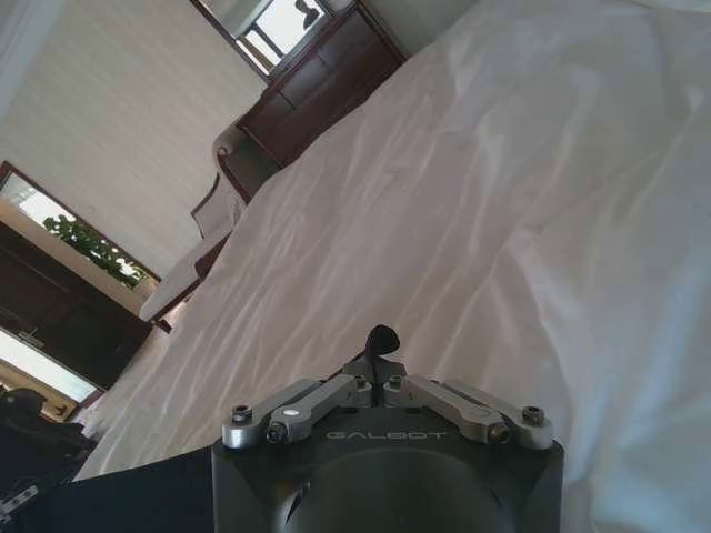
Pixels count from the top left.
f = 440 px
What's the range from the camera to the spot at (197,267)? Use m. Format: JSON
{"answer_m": 1.92}
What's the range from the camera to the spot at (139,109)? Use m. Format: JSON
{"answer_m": 3.53}
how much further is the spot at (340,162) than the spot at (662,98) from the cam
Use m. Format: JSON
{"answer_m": 0.66}
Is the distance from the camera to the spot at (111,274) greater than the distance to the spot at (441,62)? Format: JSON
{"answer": true}
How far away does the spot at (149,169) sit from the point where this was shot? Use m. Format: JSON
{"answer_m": 3.84}
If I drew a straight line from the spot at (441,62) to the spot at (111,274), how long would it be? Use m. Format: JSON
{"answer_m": 5.11}
